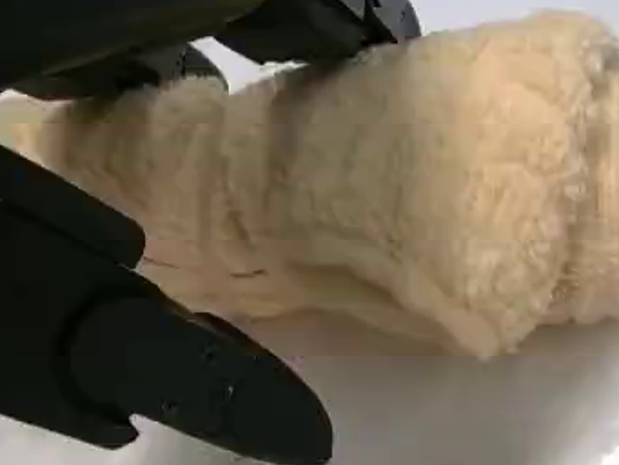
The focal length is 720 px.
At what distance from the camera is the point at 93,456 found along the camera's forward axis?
202 mm

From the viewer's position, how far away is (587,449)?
0.147 m

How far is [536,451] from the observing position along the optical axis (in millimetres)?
151

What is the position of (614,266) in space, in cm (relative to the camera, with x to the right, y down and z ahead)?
(5.5, 0.6, 13.2)

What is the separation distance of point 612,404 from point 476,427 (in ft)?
0.093

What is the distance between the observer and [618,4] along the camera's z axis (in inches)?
8.40

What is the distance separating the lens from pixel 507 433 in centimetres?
15.6

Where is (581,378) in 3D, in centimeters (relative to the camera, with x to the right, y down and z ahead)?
(5.7, 3.1, 15.5)

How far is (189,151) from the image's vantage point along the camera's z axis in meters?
0.144

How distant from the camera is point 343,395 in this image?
179mm

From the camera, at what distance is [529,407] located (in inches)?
6.17

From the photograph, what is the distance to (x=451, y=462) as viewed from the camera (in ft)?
0.516

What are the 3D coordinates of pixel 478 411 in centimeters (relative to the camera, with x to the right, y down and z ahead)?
(3.7, 3.9, 16.1)
